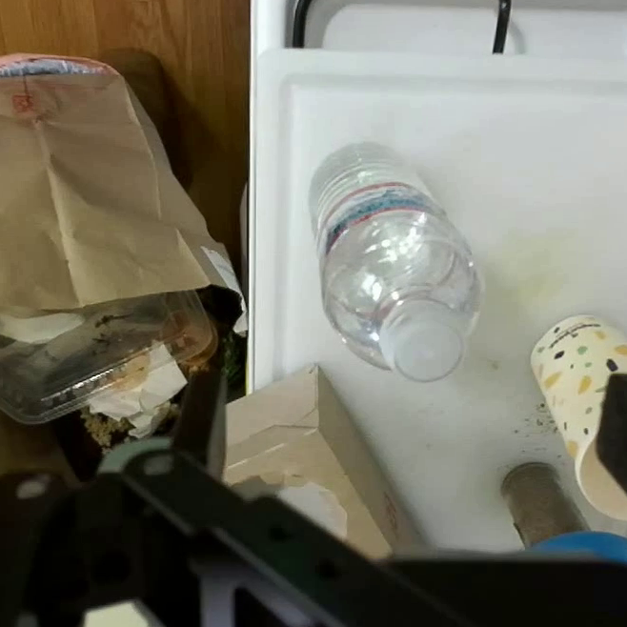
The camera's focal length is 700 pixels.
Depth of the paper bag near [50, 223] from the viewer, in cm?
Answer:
59.2 cm, roughly.
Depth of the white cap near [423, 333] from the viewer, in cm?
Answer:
23.3 cm, roughly.
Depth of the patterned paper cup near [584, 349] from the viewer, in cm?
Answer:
41.2 cm, roughly.
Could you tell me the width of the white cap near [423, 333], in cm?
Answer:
Approximately 2.8 cm.
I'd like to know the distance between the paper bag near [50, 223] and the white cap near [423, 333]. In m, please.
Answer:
0.441 m
